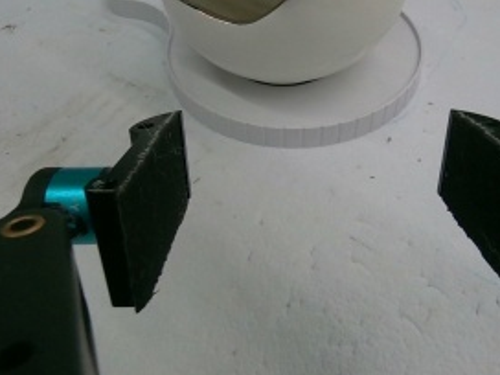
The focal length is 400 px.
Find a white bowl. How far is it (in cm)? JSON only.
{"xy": [278, 35], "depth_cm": 17.8}
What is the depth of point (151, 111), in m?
0.242
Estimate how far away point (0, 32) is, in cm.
30.0
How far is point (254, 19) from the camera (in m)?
0.174
